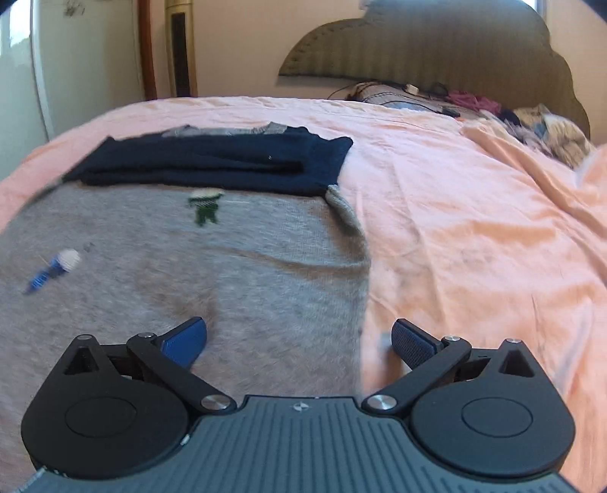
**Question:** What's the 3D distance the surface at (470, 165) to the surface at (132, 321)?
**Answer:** about 441 millimeters

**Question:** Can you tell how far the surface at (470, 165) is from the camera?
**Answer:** about 347 millimeters

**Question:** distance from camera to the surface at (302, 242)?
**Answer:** about 206 millimeters

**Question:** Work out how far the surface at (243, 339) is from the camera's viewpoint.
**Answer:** about 143 millimeters

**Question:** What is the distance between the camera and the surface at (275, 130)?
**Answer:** about 400 millimeters

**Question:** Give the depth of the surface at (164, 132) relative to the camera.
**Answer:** about 418 millimeters

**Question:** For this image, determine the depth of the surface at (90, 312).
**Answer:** about 147 millimeters

